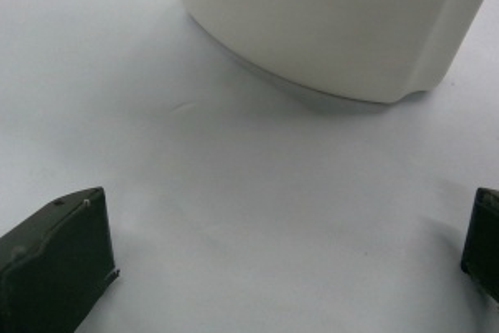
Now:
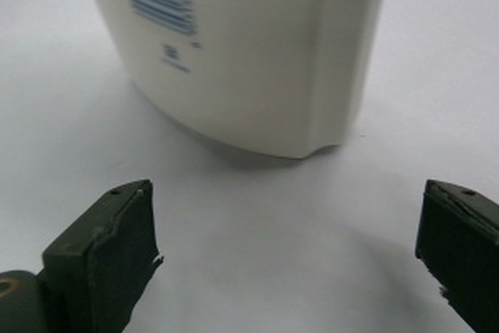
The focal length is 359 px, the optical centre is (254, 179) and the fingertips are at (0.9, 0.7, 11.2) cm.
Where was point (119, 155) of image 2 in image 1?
[177, 97]
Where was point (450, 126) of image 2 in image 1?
out of view
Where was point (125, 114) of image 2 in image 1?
[183, 53]
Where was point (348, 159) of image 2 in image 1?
[439, 108]
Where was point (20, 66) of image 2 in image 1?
out of view
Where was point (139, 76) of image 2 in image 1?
[206, 5]
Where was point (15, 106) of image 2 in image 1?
[55, 41]
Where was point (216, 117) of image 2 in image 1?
[300, 52]
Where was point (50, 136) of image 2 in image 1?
[97, 73]
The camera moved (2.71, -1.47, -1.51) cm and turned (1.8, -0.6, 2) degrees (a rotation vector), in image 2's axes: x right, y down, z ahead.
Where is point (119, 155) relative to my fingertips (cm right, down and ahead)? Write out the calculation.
In image 1: (177, 97)
Lens distortion: small
With the camera's turn undone = (177, 97) rotated by (-1.8, 0.6, -2) degrees = (179, 112)
Parallax in x = 179 - 119 = 60 px
Pixels from centre = 179 - 254 = -75 px
Depth = (focal length × move right - pixels from centre × move ahead) / parallax = (359 × 2.71 - (-75) × (-1.51)) / 60 = (972.89 - 113.25) / 60 = 859.64 / 60 = 14.3 cm
Right of the camera = (x - centre x) × depth / focal length = (119 - 254) × 14.3 / 359 = -5.4 cm
Down from the camera = (y - centre y) × depth / focal length = (155 - 179) × 14.3 / 359 = -1.0 cm
From the fingertips = (right, down, depth) - fingertips = (-5.4, -1.0, 14.3) - (0.9, 0.7, 11.2) = (-6.3, -1.7, 3.1) cm
Would closing now pinch that exact spot? no
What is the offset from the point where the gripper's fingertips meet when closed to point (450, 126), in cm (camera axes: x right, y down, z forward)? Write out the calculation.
In image 1: out of view, so can't triangulate
Depth ≈ 13.9 cm
Right of the camera = (x - centre x) × depth / focal length = (450 - 254) × 13.9 / 359 = 7.6 cm
Down from the camera = (y - centre y) × depth / focal length = (126 - 179) × 13.9 / 359 = -2.1 cm
From the fingertips = (right, down, depth) - fingertips = (7.6, -2.1, 13.9) - (0.9, 0.7, 11.2) = (6.7, -2.8, 2.7) cm
Would closing now pinch that exact spot? no
